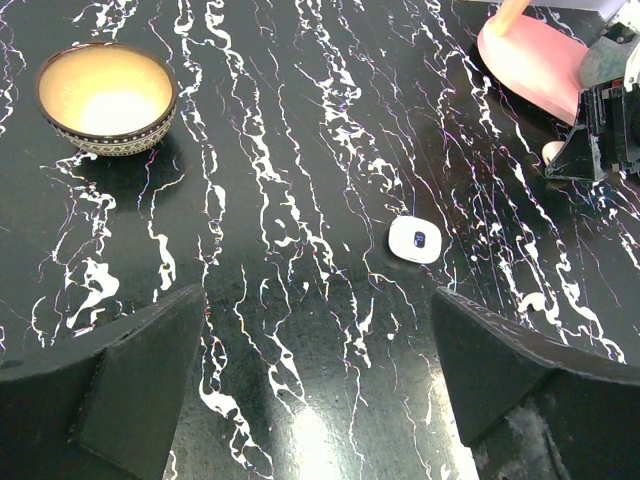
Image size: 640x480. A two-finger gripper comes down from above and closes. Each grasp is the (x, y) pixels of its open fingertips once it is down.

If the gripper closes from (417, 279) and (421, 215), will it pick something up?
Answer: Yes

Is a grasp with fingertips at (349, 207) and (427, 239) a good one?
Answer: No

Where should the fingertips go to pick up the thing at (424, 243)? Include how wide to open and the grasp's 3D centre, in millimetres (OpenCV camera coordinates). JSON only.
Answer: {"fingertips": [[371, 228], [448, 266]], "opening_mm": 88, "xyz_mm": [90, 4, 398]}

